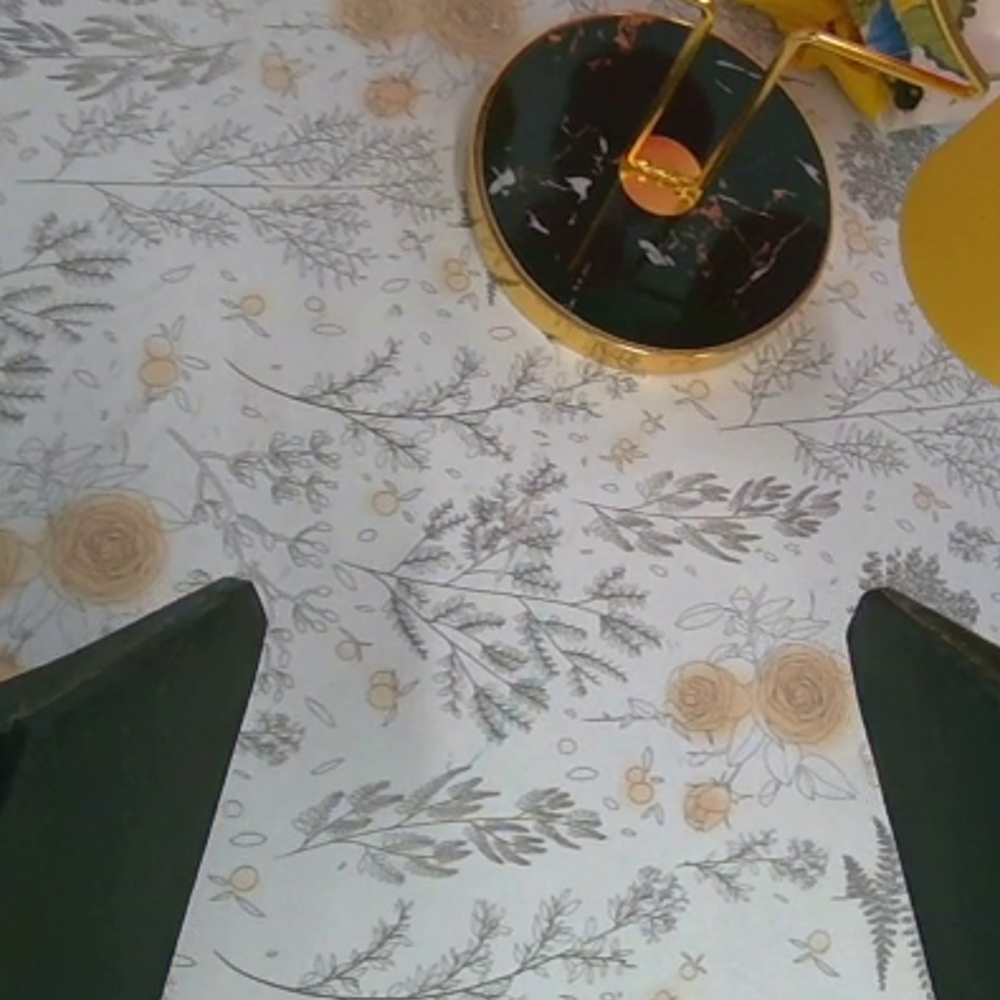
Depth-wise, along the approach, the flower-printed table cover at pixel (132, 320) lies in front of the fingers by eight inches.
